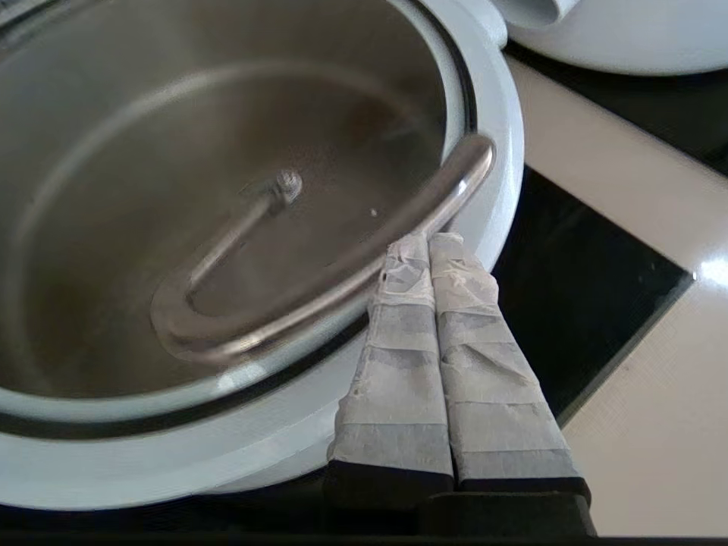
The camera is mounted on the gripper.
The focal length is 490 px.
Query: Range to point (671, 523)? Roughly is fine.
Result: That's 24cm.
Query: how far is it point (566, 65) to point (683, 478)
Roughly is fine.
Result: Just about 32cm.
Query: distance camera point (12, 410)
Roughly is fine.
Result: Looks like 19cm.
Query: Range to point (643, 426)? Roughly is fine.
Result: Looks like 26cm.
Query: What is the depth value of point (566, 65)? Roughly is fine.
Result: 40cm or so.
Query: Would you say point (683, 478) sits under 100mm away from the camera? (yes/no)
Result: no
